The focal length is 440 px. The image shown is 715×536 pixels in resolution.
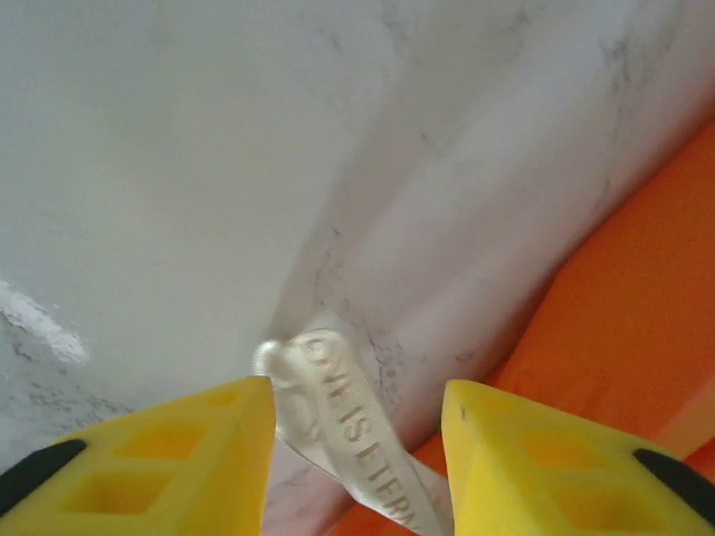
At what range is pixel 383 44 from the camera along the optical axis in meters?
0.105

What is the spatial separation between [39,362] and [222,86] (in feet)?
0.275

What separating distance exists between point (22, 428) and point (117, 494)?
0.274 feet

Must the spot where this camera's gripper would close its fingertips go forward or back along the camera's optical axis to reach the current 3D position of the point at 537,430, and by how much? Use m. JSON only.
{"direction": "back", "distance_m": 0.025}

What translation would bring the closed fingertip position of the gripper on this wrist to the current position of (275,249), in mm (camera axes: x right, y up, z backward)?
(-24, 34, -30)

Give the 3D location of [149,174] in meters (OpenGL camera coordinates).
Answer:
(-0.046, 0.020, -0.097)

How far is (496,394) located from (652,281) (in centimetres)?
13.2

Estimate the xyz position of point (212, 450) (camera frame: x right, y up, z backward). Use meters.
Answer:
(-0.021, -0.027, -0.064)

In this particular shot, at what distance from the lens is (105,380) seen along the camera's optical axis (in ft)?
0.404

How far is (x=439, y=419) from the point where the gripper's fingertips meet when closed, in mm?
165

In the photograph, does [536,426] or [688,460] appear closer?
[536,426]

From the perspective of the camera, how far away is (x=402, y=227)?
0.144 metres

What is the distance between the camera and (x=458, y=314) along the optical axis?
0.626ft

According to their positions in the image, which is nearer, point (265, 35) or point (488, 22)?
point (265, 35)

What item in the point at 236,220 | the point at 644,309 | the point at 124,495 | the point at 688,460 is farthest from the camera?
the point at 688,460

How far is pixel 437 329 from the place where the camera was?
0.190 m

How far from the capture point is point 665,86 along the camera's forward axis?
0.548 ft

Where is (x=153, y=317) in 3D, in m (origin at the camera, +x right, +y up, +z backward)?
(-0.055, -0.014, -0.119)

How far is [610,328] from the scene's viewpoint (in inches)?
7.04

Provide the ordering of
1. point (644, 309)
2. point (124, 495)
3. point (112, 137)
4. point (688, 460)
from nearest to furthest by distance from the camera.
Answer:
point (124, 495) → point (112, 137) → point (644, 309) → point (688, 460)

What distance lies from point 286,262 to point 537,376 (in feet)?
0.412

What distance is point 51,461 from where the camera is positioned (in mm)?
60

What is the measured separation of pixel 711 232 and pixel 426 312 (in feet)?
0.378

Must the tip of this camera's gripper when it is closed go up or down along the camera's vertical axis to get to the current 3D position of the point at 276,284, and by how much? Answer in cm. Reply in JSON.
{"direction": "up", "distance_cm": 2.4}

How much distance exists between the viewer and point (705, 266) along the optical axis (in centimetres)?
17.1

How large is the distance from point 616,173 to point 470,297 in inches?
3.21

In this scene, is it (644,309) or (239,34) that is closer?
(239,34)
